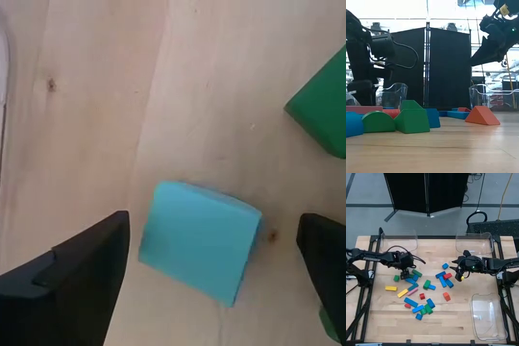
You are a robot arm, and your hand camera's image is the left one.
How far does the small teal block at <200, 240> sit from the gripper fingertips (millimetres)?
approx 15mm
